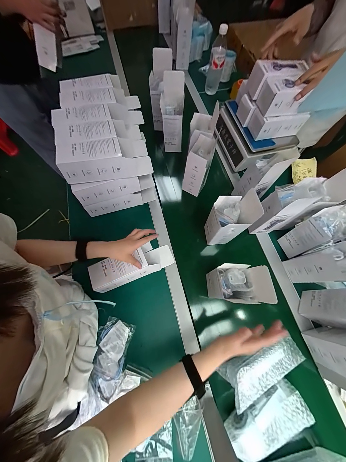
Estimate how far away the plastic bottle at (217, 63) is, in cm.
73.8
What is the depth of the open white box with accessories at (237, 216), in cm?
47.0
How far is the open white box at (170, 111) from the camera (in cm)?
61.0
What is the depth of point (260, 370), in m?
0.392
